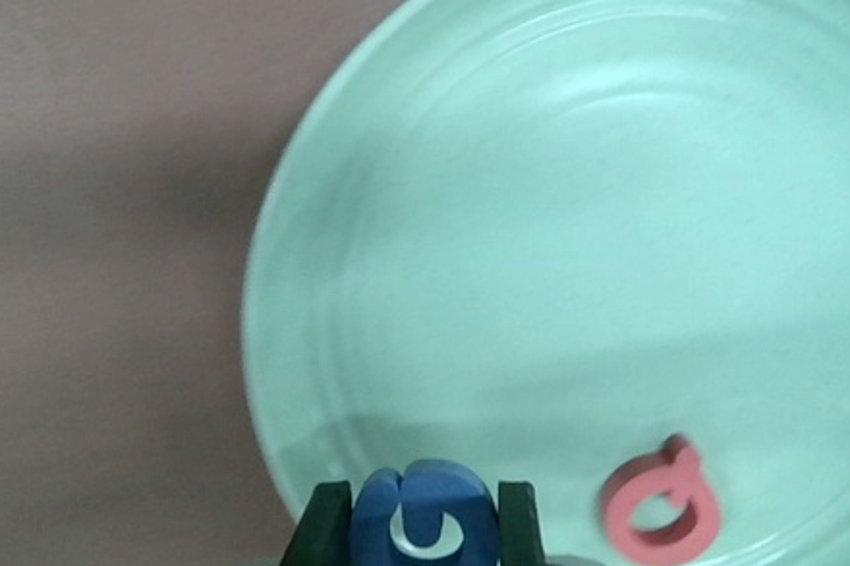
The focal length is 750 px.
(1) If this photo were flipped horizontally, left to right, would the red letter near [663, 493] be on the left or right side of the blue letter near [420, 539]?
(a) right
(b) left
Solution: (b) left
(2) Counting objects from the left edge of the photo, would the blue letter near [420, 539] be counted before the red letter near [663, 493]?
(a) yes
(b) no
Solution: (a) yes
